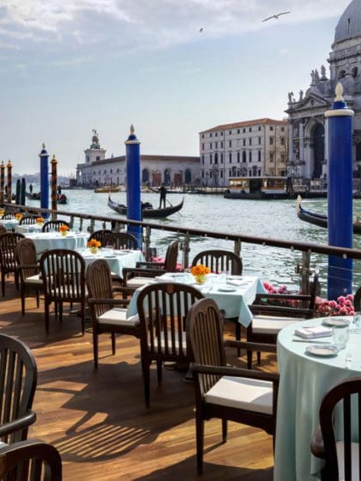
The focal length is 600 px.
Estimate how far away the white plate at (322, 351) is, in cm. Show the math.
Edges: (305, 350), (338, 352)
Physical span ≈ 15.0 cm
Span in pixels = √((338 - 305)² + (352 - 350)²) = 33 px
Distance = focal length × physical span / span in pixels = 600 × 15.0 / 33 = 272.7 cm
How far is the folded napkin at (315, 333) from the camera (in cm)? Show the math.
Edges: (294, 333), (331, 332)
Physical span ≈ 19.1 cm
Span in pixels = √((331 - 294)² + (333 - 332)²) = 37 px
Distance = focal length × physical span / span in pixels = 600 × 19.1 / 37 = 309.7 cm
